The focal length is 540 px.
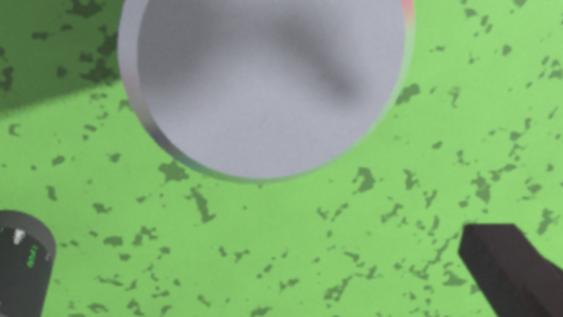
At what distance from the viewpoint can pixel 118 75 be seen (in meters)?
0.232

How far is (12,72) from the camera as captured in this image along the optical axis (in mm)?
221

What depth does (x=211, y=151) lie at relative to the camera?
0.404 ft

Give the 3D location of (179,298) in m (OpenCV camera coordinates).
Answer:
(-0.057, 0.078, 0.296)

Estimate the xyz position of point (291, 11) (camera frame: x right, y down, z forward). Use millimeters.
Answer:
(2, -30, 113)

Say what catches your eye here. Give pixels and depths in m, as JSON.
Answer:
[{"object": "can", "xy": [263, 33], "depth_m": 0.113}]

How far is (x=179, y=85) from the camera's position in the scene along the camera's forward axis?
114 mm

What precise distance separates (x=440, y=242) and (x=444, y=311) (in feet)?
0.176

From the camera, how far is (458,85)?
27.2cm

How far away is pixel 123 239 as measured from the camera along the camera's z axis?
0.271 meters

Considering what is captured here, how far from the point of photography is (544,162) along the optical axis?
0.305 m

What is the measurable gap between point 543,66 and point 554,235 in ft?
0.353

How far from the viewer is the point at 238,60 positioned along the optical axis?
11.5cm
